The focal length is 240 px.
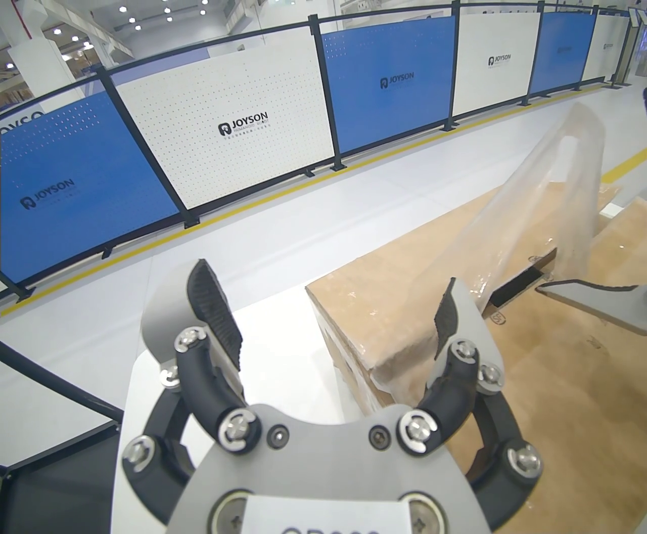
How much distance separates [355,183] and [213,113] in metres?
1.246

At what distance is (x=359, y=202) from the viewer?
1.905 meters

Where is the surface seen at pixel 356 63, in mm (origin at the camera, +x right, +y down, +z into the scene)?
(224, -1755, 2004)

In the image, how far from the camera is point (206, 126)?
1797mm

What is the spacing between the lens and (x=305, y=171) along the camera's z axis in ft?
7.765

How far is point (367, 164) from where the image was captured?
2.410 m

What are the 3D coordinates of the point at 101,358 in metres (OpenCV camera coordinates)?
(-1.219, 0.486, 1.217)

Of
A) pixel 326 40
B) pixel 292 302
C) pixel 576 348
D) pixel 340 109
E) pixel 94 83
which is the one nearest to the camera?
pixel 576 348

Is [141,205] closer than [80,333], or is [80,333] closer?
[80,333]

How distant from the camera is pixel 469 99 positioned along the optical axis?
259.9 cm

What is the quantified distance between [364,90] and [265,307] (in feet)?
8.042

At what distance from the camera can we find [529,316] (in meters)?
0.159

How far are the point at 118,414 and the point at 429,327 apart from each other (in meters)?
0.711

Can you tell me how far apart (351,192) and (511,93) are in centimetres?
260.2

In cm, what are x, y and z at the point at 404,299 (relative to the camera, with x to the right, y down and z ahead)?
(5.9, 2.5, 19.0)

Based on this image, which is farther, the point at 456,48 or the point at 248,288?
the point at 456,48

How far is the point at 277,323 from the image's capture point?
16.16 inches

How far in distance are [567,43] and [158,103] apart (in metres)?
4.625

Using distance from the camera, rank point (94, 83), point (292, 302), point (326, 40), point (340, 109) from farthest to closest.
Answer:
point (340, 109)
point (326, 40)
point (94, 83)
point (292, 302)

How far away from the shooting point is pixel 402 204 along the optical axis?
1760mm

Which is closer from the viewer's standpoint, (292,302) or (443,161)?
(292,302)

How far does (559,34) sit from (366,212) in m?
3.559

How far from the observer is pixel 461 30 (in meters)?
2.110
